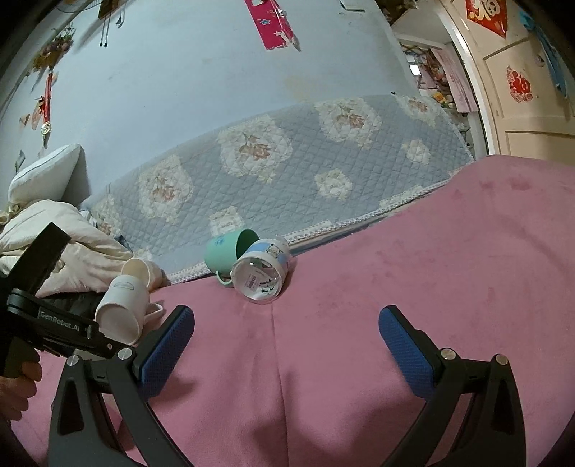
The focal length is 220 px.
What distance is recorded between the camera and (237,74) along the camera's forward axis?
0.576 m

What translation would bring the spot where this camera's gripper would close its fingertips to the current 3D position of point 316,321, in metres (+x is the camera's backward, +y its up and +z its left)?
(-0.097, -0.050, -0.030)

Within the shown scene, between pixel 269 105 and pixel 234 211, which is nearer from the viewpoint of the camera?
pixel 234 211

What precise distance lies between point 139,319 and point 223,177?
42.7 cm

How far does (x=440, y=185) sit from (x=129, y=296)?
2.496 feet

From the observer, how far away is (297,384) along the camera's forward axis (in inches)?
6.45

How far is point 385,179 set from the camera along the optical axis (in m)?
0.545

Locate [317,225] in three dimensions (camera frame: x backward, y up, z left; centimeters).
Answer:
(-51.9, 3.9, -7.0)

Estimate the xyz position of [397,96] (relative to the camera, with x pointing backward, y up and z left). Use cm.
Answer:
(-56.4, 49.7, -37.7)

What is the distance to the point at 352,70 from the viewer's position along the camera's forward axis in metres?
0.592

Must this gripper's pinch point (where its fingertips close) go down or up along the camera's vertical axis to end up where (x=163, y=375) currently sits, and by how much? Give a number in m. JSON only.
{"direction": "down", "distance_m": 0.018}

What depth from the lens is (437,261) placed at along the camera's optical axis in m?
0.226

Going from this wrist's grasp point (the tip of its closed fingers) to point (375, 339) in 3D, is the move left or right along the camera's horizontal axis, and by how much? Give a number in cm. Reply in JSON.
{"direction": "right", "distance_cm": 7.3}

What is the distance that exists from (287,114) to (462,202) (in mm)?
504

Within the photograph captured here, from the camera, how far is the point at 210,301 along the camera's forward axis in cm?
34.1

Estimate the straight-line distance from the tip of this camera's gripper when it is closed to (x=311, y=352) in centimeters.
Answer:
9.2

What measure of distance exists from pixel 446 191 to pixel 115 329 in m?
0.721

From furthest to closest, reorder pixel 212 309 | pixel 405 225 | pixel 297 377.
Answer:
pixel 405 225 → pixel 212 309 → pixel 297 377

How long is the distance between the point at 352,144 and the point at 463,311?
0.537 m

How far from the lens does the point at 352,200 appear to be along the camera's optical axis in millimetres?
540

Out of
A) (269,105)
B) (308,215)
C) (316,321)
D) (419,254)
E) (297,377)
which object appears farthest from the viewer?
(269,105)

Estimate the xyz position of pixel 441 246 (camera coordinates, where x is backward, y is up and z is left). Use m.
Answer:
(-0.254, -0.007, -0.214)

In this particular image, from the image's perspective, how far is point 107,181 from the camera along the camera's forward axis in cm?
62.0

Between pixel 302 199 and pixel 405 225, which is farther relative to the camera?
pixel 302 199

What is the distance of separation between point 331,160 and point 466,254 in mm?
434

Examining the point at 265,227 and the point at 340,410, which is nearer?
the point at 340,410

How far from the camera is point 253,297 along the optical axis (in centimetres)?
33.5
